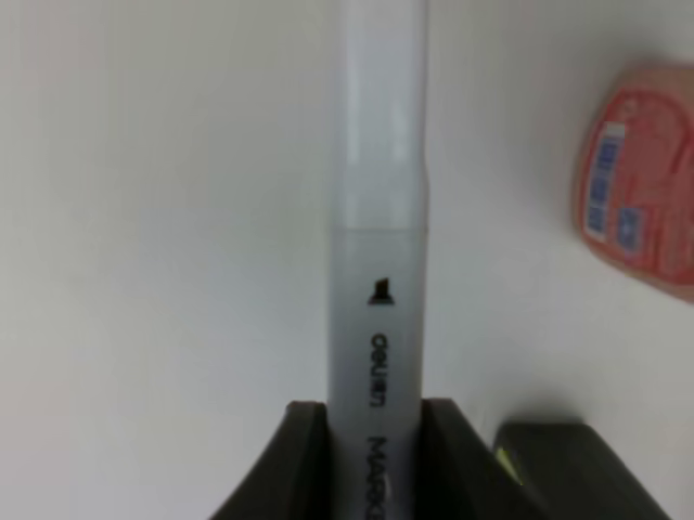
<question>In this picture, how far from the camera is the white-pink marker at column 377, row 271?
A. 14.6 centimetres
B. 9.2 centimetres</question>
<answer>B.</answer>
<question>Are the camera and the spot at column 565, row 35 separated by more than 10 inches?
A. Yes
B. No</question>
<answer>B.</answer>
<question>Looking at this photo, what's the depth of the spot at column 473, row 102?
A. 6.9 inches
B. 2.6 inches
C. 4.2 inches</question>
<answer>A.</answer>
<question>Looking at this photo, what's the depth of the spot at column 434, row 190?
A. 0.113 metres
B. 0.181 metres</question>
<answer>B.</answer>
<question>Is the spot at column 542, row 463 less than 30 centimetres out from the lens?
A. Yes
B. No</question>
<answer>A.</answer>
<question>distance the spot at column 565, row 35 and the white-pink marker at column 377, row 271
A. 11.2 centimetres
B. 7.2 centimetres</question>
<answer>A.</answer>
